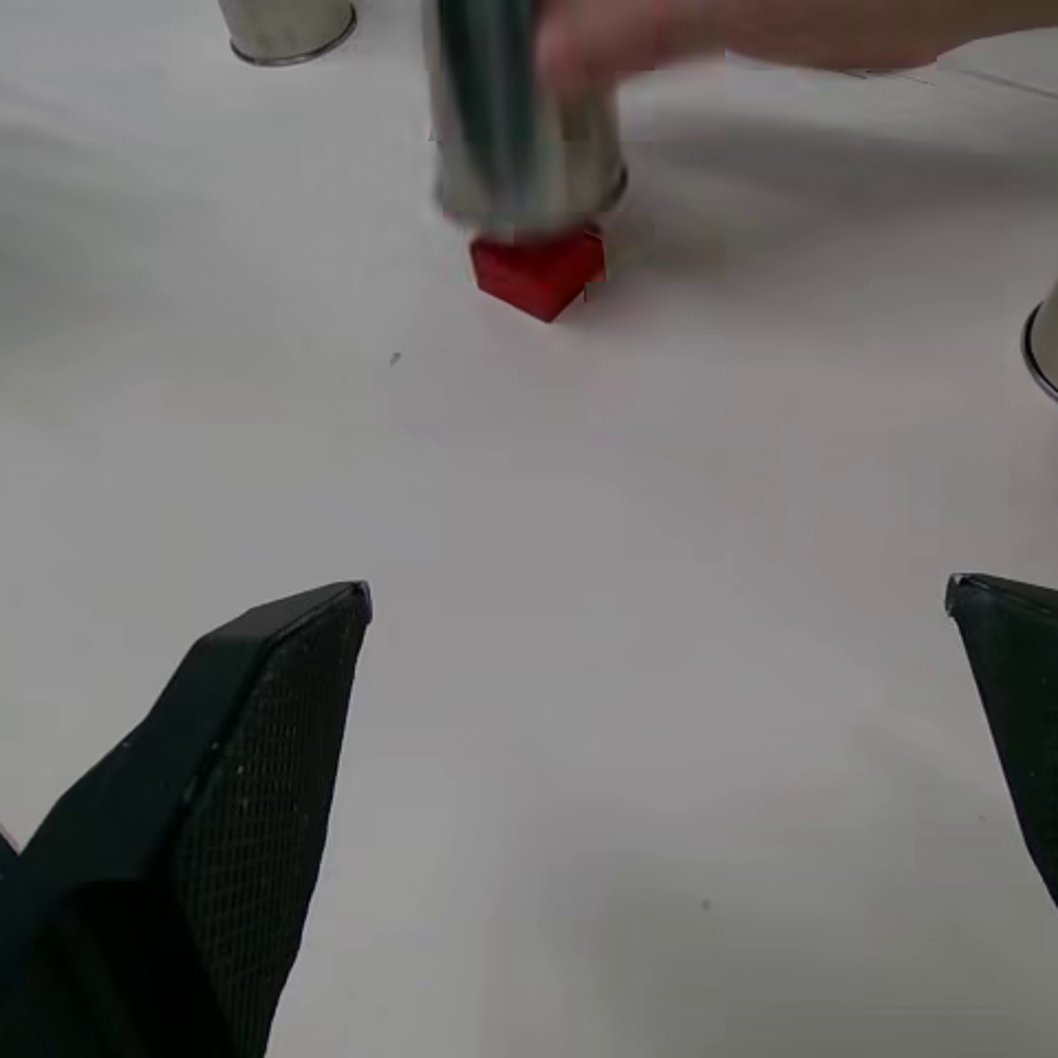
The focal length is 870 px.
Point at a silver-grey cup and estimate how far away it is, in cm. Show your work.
Position in the image: (527, 159)
Edges: (436, 123), (614, 109)
Apparent size = √((614 - 436)² + (123 - 109)²) = 179 px
Actual size ≈ 5.1 cm
Depth = focal length · actual size / apparent size = 870 · 5.1 / 179 = 24.8 cm
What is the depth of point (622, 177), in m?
0.269
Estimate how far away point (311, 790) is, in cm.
8.2
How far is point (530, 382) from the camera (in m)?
0.271
